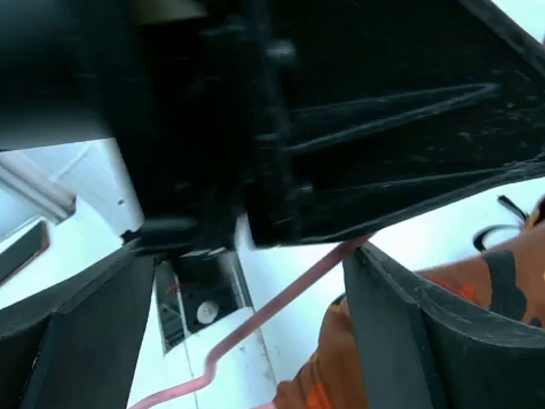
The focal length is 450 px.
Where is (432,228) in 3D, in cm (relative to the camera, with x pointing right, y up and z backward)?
(17.3, -2.6, -49.4)

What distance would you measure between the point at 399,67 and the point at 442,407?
5.8 cm

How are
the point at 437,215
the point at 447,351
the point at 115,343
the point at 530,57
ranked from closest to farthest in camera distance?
the point at 447,351
the point at 530,57
the point at 115,343
the point at 437,215

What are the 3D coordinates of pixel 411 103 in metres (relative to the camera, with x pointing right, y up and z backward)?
(0.027, 0.020, -0.088)

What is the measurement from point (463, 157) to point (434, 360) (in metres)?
0.045

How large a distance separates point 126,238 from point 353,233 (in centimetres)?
43.8

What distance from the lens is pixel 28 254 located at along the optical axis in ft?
2.675

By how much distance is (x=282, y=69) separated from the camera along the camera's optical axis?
81 millimetres

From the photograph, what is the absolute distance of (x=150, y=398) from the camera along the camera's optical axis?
0.540 meters

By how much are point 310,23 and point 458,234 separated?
17.51 inches

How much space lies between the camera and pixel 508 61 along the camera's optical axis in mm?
88

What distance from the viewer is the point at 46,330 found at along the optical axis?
0.254 ft

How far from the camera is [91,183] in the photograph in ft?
1.438

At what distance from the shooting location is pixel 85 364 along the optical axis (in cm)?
9.2

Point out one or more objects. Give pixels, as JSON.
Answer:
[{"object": "hanger wire", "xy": [274, 304]}, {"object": "trousers", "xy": [537, 275]}]

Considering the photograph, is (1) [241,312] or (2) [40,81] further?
(1) [241,312]

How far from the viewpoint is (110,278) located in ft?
0.346

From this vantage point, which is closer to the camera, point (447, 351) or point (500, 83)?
point (447, 351)
